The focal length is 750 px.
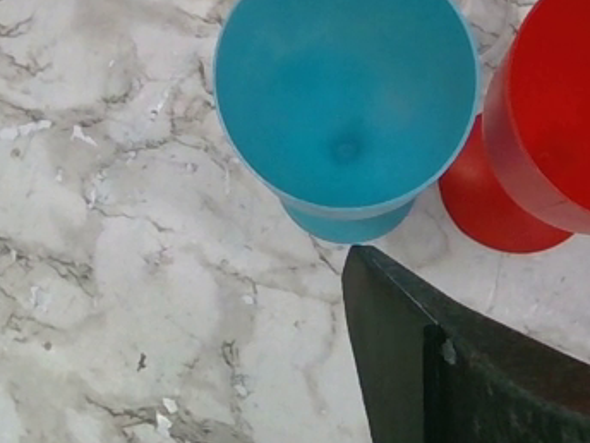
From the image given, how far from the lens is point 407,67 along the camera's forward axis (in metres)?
0.280

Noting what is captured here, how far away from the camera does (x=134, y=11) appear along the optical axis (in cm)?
41.3

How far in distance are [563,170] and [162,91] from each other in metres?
0.242

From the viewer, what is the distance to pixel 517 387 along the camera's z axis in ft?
0.267

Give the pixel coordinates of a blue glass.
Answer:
(349,84)

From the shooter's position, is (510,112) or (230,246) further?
(230,246)

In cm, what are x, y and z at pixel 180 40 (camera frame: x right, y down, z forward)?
(-6.5, -10.2, 40.9)

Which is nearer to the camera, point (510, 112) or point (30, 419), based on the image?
point (510, 112)

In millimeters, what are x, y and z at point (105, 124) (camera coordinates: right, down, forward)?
(-107, -54, 407)

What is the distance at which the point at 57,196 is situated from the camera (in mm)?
404

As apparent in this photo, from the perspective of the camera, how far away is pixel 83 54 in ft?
1.353

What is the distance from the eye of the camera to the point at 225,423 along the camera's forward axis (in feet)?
1.262

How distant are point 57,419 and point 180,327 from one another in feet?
0.272

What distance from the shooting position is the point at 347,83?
314 mm

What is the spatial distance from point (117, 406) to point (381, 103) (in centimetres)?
20.8

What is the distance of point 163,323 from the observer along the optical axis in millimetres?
392

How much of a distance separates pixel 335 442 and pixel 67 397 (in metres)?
0.141
